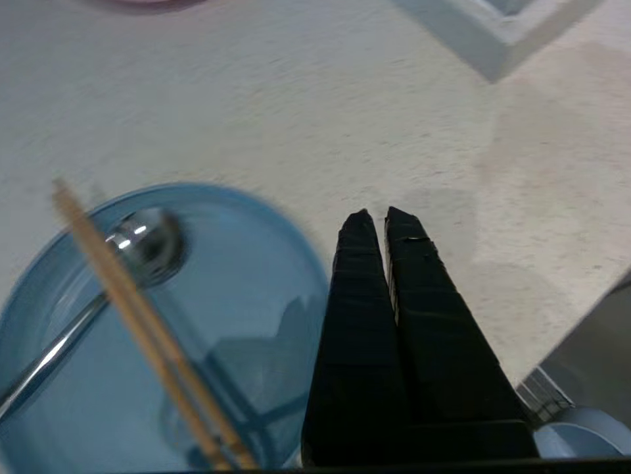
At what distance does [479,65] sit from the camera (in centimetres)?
34.9

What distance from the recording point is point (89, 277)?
0.28m

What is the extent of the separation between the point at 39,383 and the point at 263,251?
14.6 centimetres

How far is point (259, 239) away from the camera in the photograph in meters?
0.29

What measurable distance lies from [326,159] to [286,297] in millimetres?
112

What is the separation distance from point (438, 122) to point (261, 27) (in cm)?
18.1

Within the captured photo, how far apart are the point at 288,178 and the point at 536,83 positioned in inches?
9.19

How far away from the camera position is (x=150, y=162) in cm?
32.6

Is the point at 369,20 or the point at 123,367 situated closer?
the point at 123,367

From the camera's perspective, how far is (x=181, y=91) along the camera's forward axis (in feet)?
1.17

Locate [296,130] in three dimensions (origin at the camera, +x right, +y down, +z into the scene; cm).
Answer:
(-1.5, -8.3, 33.6)

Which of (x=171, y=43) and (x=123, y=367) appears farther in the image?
(x=171, y=43)

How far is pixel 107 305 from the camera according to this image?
277mm

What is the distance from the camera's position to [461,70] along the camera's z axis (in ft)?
1.16

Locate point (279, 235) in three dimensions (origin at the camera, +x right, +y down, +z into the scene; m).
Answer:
(-0.024, -0.001, 0.289)

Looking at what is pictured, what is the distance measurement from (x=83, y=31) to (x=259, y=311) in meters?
0.30

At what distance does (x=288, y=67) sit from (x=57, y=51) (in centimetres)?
19.6

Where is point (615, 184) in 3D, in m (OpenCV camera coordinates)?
(0.234, -0.041, 0.316)

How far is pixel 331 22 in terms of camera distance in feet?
1.28

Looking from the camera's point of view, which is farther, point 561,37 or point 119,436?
point 561,37

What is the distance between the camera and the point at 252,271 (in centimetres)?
28.0
